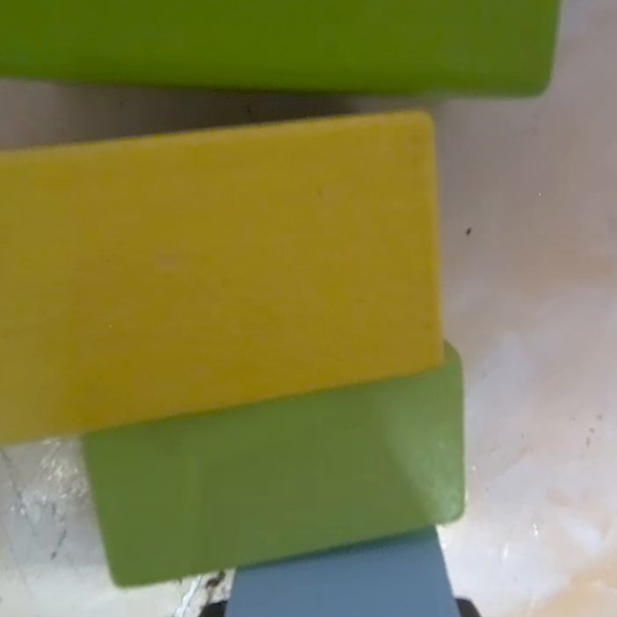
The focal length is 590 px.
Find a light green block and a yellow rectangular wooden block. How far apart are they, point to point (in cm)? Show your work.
Light green block: pixel (302, 474), depth ≈ 7.8 cm
Yellow rectangular wooden block: pixel (109, 284), depth ≈ 6.3 cm
Difference across the image ≈ 3.1 cm
Depth difference = 7.8 - 6.3 = 1.5 cm
Straight-line distance = √(difference across the image² + depth difference²) = √(3.1² + 1.5²) = 3.4 cm
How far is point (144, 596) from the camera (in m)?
0.108
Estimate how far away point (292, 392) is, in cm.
7.0
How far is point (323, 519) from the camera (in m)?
0.081
